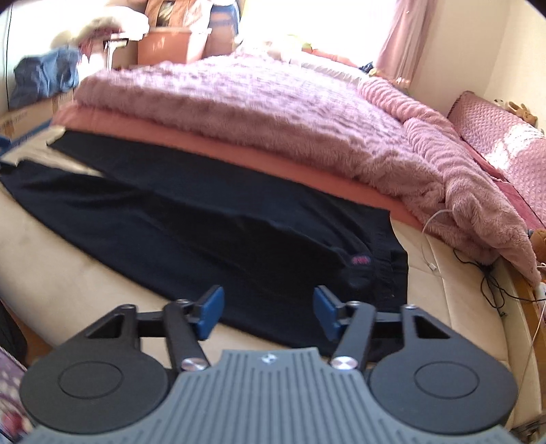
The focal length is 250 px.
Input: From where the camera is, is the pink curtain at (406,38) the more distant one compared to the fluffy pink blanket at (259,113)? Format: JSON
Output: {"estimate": true}
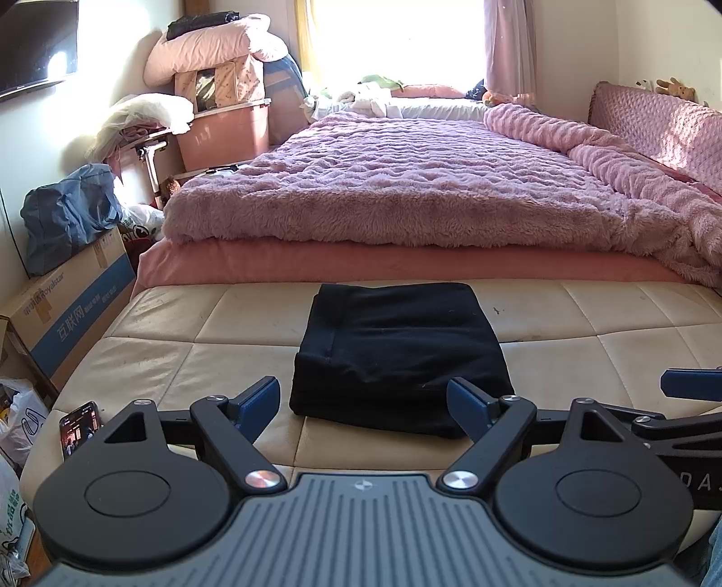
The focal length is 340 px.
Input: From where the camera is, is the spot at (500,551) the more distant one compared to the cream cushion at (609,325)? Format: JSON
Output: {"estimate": false}
